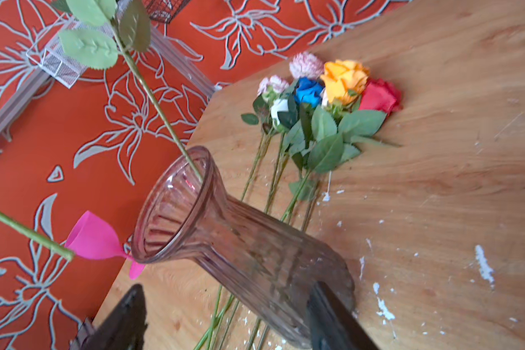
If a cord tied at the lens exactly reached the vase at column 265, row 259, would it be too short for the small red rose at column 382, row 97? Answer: yes
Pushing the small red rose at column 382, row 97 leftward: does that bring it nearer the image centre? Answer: yes
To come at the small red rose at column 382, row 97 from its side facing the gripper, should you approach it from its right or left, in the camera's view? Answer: left
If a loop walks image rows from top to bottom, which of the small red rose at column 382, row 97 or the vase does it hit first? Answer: the small red rose
